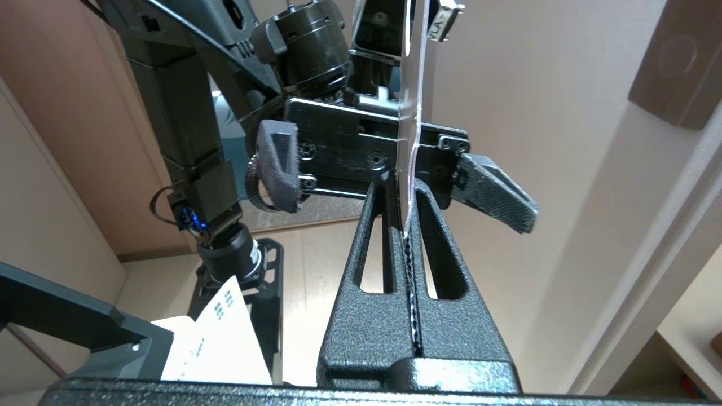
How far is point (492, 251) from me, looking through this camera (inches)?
Somewhere near 30.7 in.
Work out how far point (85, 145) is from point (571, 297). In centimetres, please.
About 139.3 cm, straight-line.
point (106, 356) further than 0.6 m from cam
No.
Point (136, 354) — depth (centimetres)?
Estimated at 25.6 cm.
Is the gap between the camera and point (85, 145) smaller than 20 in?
No.
